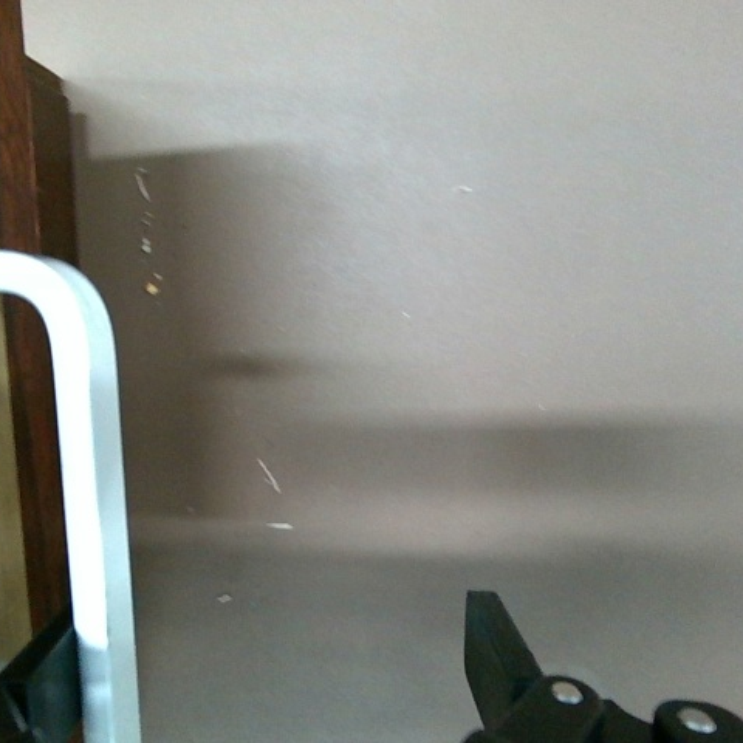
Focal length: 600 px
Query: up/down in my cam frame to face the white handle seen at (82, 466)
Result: Should be up.
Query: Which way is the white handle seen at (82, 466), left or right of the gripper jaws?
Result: For the white handle seen at (82, 466), it's left.
